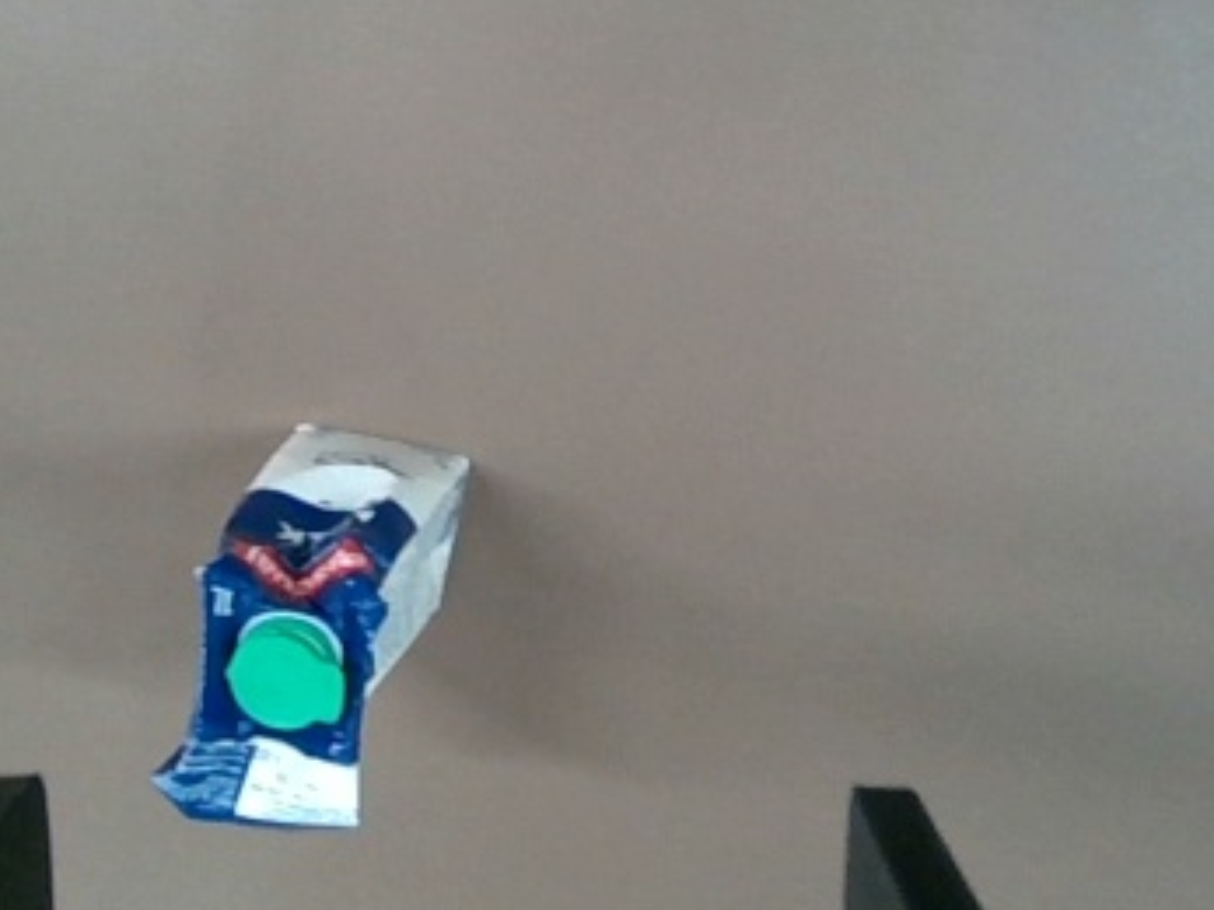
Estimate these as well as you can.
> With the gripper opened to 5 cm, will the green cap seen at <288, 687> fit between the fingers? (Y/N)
Y
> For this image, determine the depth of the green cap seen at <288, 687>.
39.7 cm
